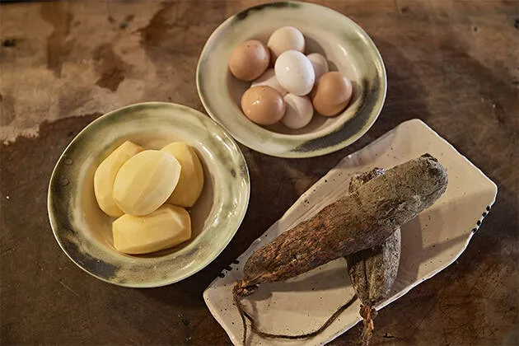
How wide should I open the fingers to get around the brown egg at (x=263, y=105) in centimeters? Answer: about 4.7 cm
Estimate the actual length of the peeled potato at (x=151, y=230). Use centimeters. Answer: about 8.8 cm
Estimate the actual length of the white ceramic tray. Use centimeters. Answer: about 35.9 cm
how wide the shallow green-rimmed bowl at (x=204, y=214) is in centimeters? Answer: about 23.4 cm
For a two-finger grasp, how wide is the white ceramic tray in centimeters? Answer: about 19.7 cm
